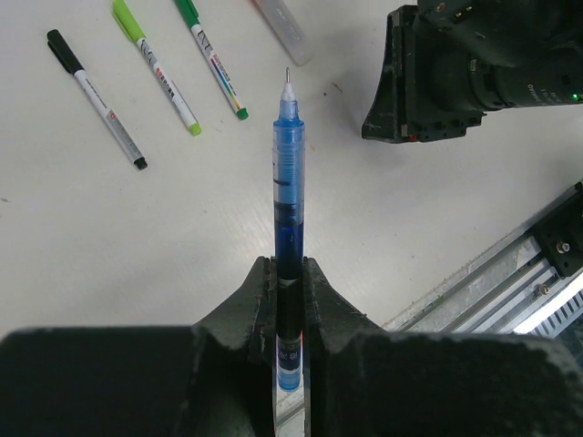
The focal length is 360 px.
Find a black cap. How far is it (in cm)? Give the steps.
Location: (56, 41)
Edge pixels: (48, 31), (75, 71)
Apparent span = sqrt((75 - 48)**2 + (71 - 31)**2) = 48 px
True span ~ 4.0 cm
Depth = focal length * true span / apparent span = 360 * 4.0 / 48 = 30.0 cm
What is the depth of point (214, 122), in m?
0.339
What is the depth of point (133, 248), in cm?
31.0
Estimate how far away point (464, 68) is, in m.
0.233
